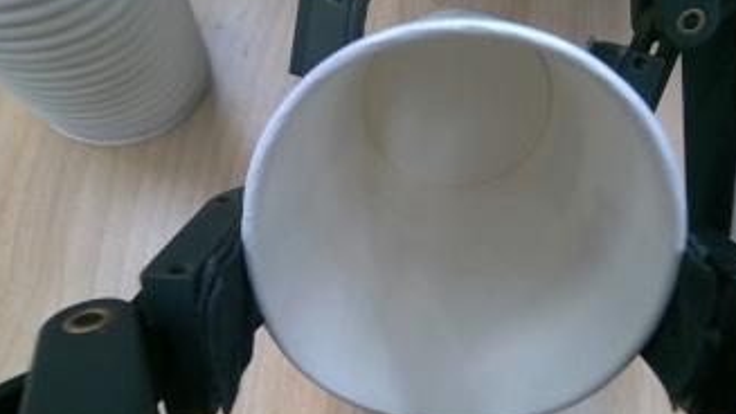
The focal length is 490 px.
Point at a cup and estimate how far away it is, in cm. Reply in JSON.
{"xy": [462, 219], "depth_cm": 13.5}
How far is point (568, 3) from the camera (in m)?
0.241
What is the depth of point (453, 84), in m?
0.129
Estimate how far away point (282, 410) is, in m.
0.179
